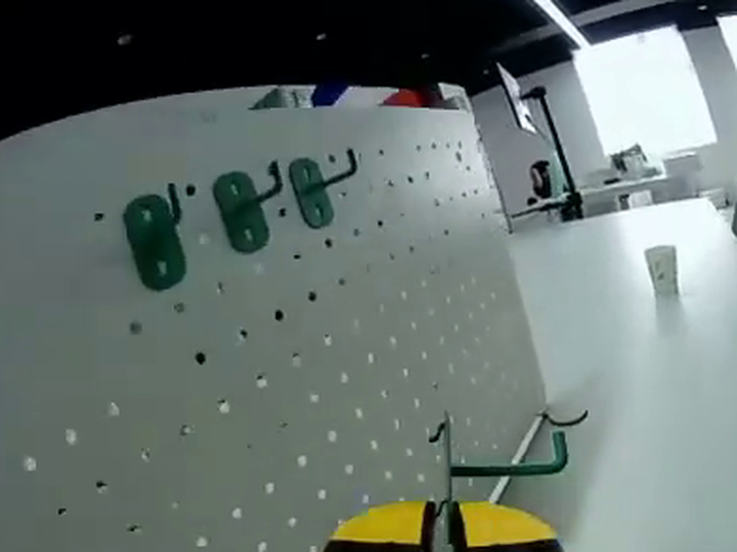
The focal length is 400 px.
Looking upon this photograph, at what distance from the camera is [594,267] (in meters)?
0.946

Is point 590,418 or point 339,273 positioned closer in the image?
point 339,273

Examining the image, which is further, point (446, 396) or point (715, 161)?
point (715, 161)

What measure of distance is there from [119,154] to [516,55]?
5.792m

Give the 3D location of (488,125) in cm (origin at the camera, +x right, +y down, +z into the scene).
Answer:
(157.0, -209.7, 506.1)

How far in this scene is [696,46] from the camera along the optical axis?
3354mm

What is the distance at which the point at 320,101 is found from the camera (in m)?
3.739

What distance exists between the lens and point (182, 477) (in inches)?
6.19

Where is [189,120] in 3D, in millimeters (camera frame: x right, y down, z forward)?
(-97, -83, 187)

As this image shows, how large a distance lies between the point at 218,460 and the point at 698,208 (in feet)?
5.582

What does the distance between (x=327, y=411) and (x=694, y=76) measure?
6.024 m

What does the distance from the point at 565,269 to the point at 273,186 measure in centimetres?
100.2

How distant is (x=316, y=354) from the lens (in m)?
0.227

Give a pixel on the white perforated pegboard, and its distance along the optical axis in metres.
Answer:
[203,399], 0.175 metres

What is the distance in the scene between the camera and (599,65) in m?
4.282

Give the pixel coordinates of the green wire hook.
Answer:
(513, 469)

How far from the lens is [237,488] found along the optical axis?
0.575 feet

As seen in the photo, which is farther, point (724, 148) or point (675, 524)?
point (724, 148)

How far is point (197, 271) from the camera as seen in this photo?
184mm
